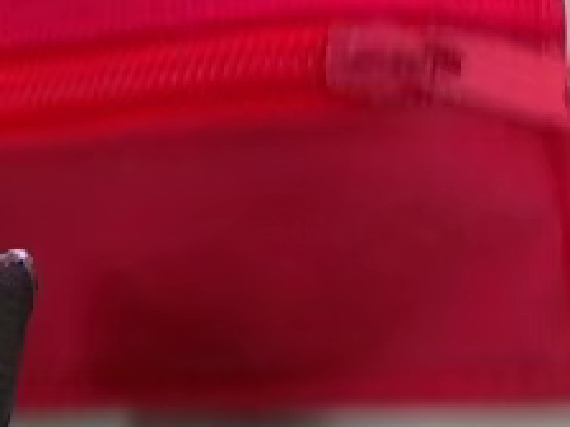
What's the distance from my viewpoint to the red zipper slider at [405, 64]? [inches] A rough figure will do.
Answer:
approximately 4 in
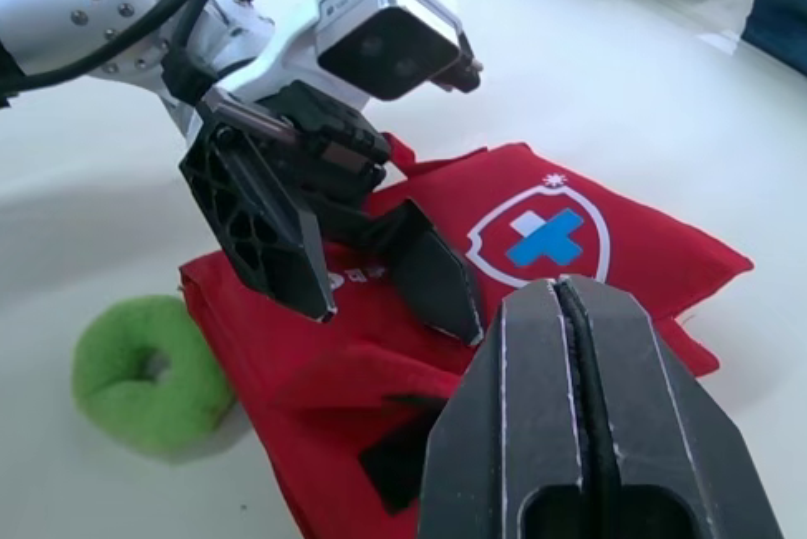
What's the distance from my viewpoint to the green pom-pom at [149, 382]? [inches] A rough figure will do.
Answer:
approximately 10 in
